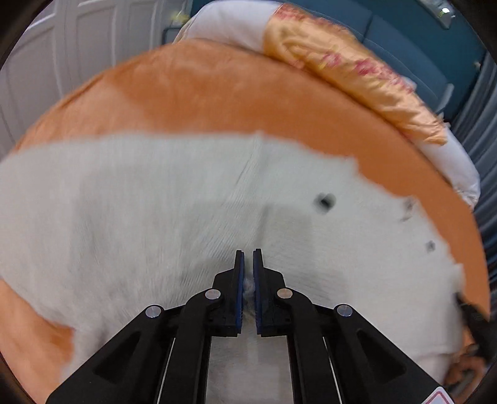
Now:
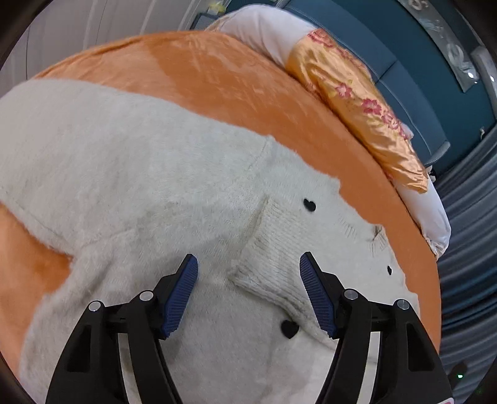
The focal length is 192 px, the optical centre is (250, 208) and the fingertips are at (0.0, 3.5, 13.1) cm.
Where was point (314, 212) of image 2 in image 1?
[333, 208]
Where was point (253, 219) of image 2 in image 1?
[257, 241]
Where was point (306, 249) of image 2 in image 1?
[329, 258]
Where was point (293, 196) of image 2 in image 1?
[302, 197]
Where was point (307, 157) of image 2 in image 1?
[313, 142]
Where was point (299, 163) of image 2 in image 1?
[301, 154]
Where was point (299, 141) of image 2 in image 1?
[299, 127]
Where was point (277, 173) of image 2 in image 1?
[276, 175]
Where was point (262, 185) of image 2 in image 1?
[260, 195]
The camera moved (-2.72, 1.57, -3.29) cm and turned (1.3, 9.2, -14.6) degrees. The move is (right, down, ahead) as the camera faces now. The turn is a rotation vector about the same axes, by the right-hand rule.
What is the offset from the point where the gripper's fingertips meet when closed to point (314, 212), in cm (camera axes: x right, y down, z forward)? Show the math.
In image 1: (333, 208)
Lens distortion: small
Without the rotation = (333, 208) rotated by (-1.3, -9.2, 14.6) degrees = (296, 228)
Shift in x = 296 - 314 = -18 px
Pixels from centre = 296 - 250 = 46 px
Depth = (focal length * move right - pixels from centre * move ahead) / shift = (192 * (-2.72) - 46 * (-3.29)) / (-18) = (-522.24 - (-151.34)) / (-18) = -370.9 / (-18) = 20.6 cm
Right of the camera ≈ 7.2 cm
Down from the camera ≈ 0.5 cm
Offset = (right, down, depth) - fingertips = (7.2, 0.5, 20.6) - (0.0, 3.5, 13.1) = (7.2, -3.0, 7.5) cm
Would the fingertips close on that exact spot? no
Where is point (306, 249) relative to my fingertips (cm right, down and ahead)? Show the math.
In image 1: (329, 258)
Lens distortion: too large to triangulate
Estimated depth ≈ 18.0 cm
Right of the camera ≈ 5.5 cm
Down from the camera ≈ 4.0 cm
Offset = (right, down, depth) - fingertips = (5.5, 4.0, 18.0) - (0.0, 3.5, 13.1) = (5.5, 0.5, 4.9) cm
Would the fingertips close on that exact spot? no
